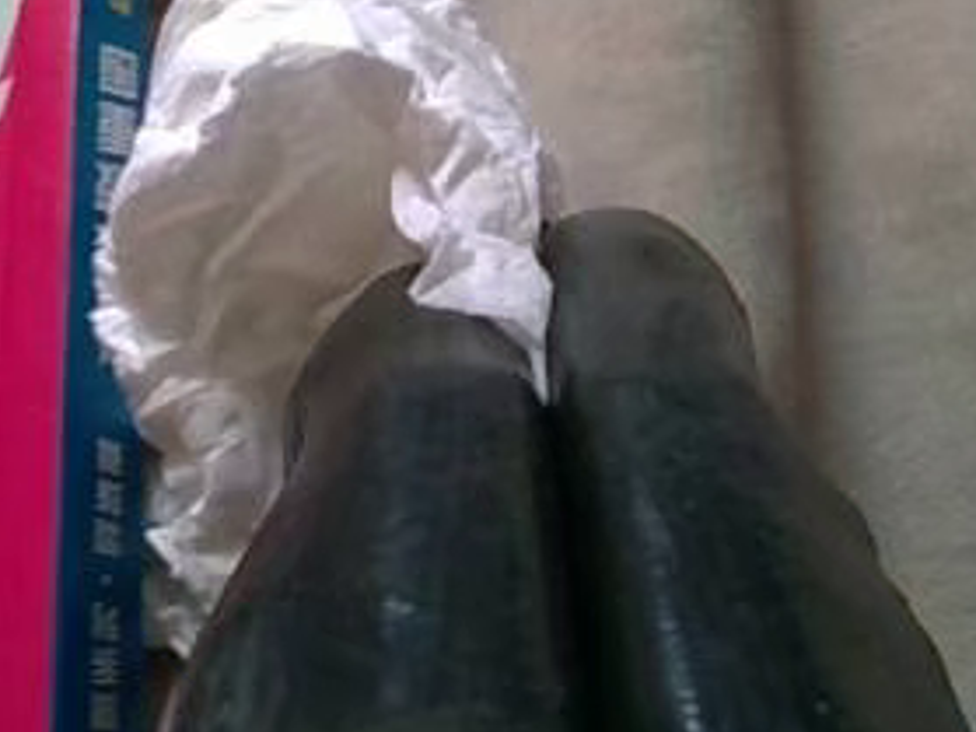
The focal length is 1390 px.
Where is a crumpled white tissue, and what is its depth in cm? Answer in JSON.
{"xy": [295, 152], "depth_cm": 10.5}
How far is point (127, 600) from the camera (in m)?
0.100
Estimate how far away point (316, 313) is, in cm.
10.7
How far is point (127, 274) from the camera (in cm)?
10.7
